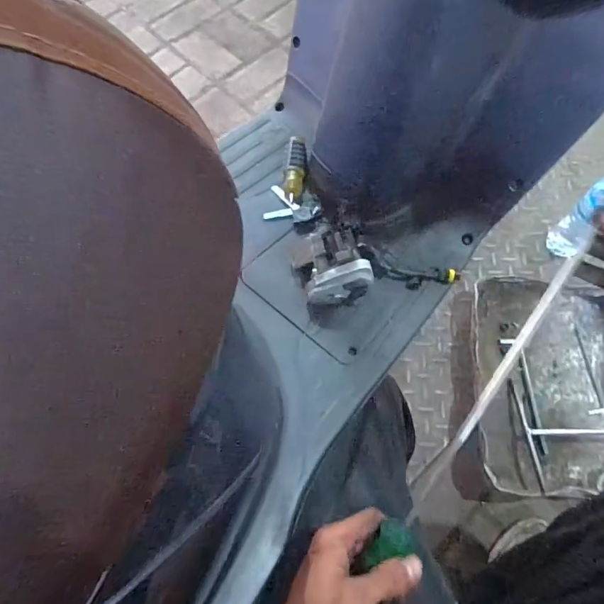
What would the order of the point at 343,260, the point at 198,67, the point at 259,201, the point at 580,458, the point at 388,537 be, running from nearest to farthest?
1. the point at 388,537
2. the point at 343,260
3. the point at 259,201
4. the point at 580,458
5. the point at 198,67

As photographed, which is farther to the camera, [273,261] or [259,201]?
[259,201]

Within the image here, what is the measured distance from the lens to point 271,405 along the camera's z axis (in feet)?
1.422

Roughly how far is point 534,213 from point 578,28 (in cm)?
54.9

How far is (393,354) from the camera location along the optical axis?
0.501 meters

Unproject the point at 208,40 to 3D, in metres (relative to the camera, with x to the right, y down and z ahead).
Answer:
(-0.262, -0.733, 1.197)

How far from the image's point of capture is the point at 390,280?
542mm

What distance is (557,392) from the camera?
778mm

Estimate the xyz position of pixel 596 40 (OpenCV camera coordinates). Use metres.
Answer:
(0.289, -0.257, 0.419)

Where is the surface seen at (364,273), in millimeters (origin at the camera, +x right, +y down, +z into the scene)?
(72, -32, 488)

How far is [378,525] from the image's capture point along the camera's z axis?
0.347m

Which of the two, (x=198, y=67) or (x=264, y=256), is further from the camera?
(x=198, y=67)

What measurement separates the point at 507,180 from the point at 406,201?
0.409ft

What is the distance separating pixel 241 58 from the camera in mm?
1157

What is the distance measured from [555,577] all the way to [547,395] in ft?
1.439

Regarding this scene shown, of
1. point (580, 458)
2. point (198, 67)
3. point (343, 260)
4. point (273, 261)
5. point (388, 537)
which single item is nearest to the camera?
point (388, 537)

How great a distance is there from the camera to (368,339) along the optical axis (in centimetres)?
50.7

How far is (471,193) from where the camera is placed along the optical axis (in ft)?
1.823

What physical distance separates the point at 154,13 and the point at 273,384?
4.172 feet

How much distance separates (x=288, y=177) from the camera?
0.587m

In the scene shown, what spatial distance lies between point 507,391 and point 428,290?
344 millimetres

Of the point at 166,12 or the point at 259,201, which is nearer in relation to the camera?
the point at 259,201

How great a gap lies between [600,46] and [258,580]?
0.595m
